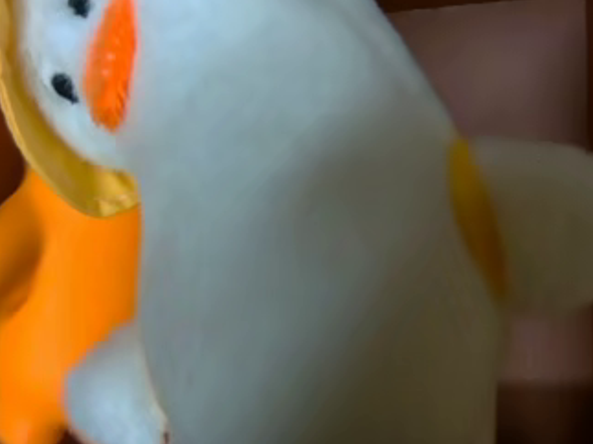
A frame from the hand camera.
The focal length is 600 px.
Which sits further from the lens, point (219, 382) or point (549, 111)? Use a full sentence. Of the pair point (549, 111) and point (219, 382), the one farther out is point (549, 111).
What is the distance between the camera and point (570, 378)? Use a full sentence. Looking through the camera, point (570, 378) is about 18.9 cm away.
the depth at point (158, 59)? Use a full sentence. Relative to the camera, point (158, 59) sits at a depth of 7.1 cm.
How far does the camera sit from point (52, 287)? Use a full sentence. In this image, the depth of point (52, 287) is roughly 16.9 cm.
What's the as-the-crow-flies distance from point (570, 378) to point (279, 129)? Use a full sentence. From point (570, 378) to point (279, 129) it is 16.5 cm.
Please estimate how far point (357, 136) lies from point (158, 59). Use a full sentence. As the crow flies, point (357, 136) to point (158, 59) is 2.6 cm.
